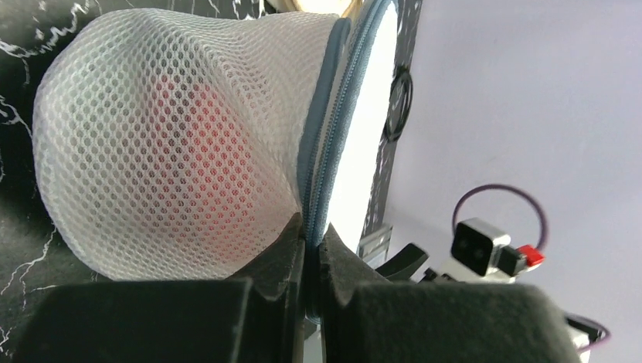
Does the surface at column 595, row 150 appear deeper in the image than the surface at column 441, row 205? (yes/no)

No.

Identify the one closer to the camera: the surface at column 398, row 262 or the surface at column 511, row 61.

That would be the surface at column 398, row 262.

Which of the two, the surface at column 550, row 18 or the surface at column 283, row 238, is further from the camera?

The surface at column 550, row 18 is further away.

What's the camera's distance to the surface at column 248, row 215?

Somewhere near 14.7 cm.

